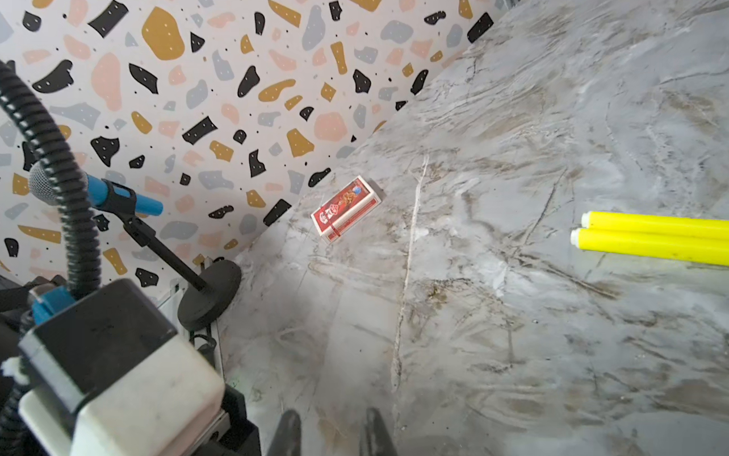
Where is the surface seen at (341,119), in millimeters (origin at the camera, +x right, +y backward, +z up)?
(-45, -684, 185)

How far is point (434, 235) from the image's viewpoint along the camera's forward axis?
0.418 metres

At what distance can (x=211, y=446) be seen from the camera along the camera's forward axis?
0.157 metres

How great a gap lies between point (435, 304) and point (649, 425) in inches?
6.42

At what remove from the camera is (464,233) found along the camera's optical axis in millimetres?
397

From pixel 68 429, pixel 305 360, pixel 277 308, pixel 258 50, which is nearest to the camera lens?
pixel 68 429

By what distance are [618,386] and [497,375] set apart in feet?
0.236

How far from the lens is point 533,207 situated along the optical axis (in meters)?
0.375

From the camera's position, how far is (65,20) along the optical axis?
18.65 inches

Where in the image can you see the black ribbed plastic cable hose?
(25, 110)

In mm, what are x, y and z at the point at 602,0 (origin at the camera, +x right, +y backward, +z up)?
(316, -532, 286)

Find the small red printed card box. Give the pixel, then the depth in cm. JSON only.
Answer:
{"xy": [346, 207], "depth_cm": 50.8}

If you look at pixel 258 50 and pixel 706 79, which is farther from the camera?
pixel 258 50

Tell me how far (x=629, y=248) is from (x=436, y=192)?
0.662 ft

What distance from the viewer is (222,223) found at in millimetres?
666

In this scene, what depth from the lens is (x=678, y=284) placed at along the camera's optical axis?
0.905ft

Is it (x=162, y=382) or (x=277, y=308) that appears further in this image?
(x=277, y=308)

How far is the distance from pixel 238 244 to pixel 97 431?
0.631 meters

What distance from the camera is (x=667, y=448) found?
0.745 feet
